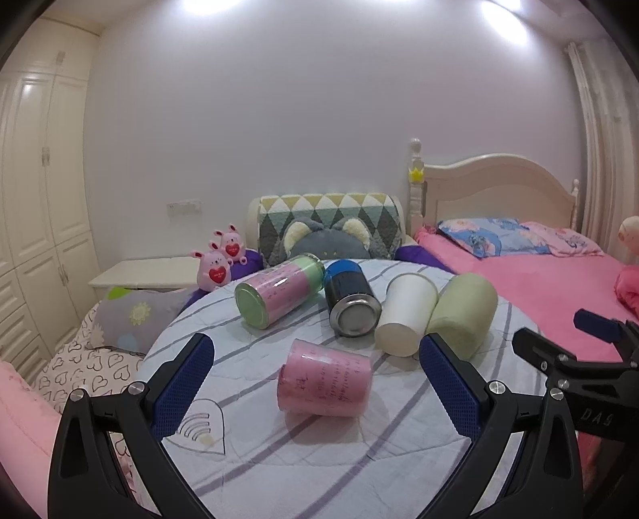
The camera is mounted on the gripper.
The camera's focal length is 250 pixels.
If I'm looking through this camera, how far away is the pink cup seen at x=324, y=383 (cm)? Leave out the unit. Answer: 16.6
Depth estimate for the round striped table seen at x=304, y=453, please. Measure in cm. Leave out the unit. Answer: 14.8
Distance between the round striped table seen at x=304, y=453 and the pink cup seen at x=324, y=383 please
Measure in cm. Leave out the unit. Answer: 6.3
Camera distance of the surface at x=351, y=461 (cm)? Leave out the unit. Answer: 14.0
